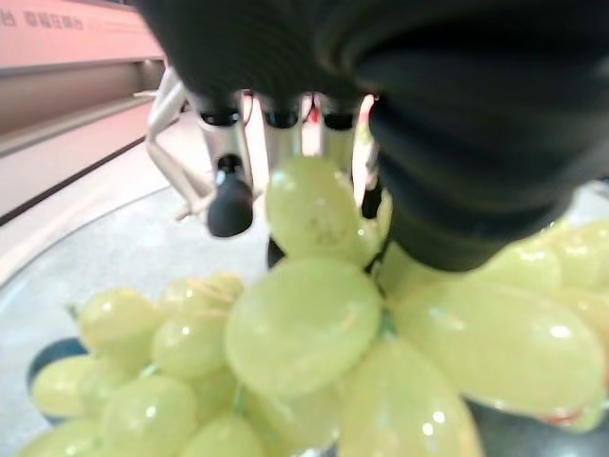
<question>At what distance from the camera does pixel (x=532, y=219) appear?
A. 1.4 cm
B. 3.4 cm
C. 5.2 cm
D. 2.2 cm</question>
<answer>C</answer>
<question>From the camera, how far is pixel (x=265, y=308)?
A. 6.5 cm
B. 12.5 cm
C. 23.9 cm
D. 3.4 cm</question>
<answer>A</answer>
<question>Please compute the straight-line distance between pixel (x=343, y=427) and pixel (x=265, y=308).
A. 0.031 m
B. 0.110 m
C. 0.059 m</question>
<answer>A</answer>
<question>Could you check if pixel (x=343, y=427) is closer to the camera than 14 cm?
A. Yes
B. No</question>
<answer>A</answer>
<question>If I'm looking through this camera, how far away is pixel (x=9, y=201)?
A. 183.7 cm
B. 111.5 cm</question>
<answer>B</answer>
